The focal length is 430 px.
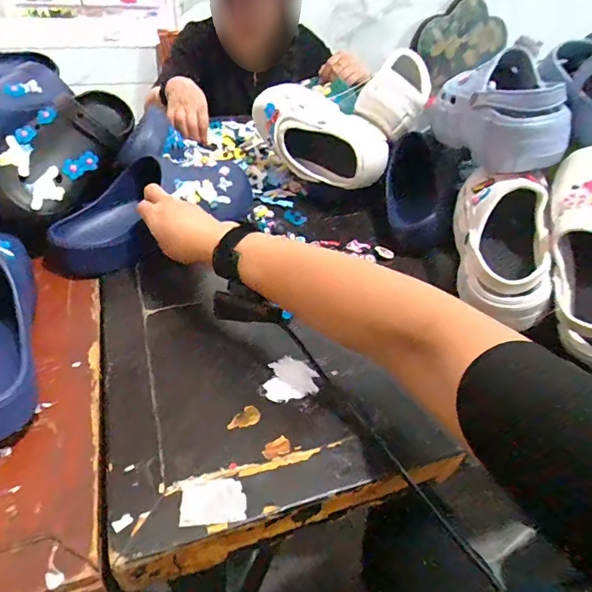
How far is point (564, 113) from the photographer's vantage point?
1.594 ft

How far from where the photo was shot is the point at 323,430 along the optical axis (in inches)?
15.49

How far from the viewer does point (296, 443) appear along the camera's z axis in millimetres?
382

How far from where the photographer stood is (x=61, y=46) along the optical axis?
61.67 inches

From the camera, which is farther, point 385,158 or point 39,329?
point 385,158

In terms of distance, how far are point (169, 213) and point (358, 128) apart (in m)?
0.328

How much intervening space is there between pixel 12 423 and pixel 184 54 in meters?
1.132

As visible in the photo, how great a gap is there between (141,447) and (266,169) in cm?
56.8

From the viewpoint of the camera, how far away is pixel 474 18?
182.0 cm

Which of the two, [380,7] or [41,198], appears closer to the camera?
[41,198]

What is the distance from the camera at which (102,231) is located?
1.814ft

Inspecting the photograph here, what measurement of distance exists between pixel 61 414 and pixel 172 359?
0.111 metres

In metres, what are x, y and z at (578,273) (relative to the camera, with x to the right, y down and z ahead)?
(0.311, -0.025, 0.474)

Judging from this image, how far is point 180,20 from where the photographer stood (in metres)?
1.599

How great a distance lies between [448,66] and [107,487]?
2.173 metres

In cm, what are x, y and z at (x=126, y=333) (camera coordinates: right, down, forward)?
(-18.8, 4.2, 47.8)

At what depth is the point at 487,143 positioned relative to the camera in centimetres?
54.6

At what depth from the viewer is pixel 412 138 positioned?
2.411ft

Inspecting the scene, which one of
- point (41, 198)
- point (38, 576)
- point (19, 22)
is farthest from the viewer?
point (19, 22)

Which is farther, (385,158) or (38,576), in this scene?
(385,158)

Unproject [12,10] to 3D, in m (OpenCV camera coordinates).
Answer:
(-1.010, -1.016, 1.537)

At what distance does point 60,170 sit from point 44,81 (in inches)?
7.91

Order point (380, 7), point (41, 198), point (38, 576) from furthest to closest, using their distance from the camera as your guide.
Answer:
point (380, 7) > point (41, 198) > point (38, 576)
